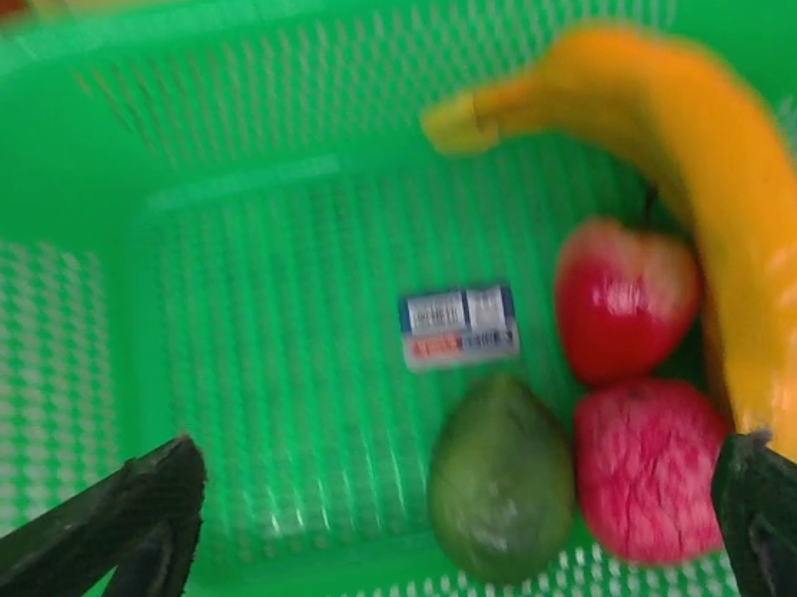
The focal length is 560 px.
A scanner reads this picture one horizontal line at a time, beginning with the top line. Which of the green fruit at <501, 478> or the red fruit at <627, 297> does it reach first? The red fruit
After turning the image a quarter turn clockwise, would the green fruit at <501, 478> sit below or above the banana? Above
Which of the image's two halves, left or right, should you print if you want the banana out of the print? Left
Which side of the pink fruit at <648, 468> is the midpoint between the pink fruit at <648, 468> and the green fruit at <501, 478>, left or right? Left
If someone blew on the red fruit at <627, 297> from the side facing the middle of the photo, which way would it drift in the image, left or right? Right
